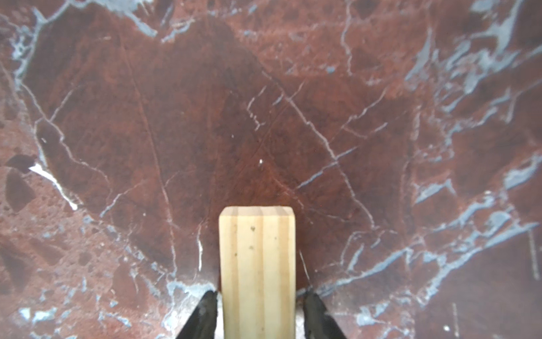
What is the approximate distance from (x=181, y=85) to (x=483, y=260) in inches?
5.80

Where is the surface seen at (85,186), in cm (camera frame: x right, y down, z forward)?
(-8.5, 0.7, 9.7)

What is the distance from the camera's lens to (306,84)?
94 mm

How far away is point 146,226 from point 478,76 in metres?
0.151

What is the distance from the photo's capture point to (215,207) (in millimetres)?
98

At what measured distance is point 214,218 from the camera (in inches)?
3.88

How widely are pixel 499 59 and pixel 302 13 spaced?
7.9cm

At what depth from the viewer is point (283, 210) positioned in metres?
0.088

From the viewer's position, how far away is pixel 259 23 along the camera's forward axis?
9.2 cm

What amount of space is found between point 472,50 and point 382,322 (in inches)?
4.43

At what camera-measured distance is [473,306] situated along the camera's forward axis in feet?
0.339

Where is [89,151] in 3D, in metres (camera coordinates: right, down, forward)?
(-0.081, -0.007, 0.095)

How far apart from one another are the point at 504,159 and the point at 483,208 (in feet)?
0.066

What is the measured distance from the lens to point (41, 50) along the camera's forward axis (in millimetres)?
91

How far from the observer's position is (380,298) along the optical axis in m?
0.102

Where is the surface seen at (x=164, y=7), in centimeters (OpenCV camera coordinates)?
(-4.4, -6.2, 9.1)

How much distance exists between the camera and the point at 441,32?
93 mm

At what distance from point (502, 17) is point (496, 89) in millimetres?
25
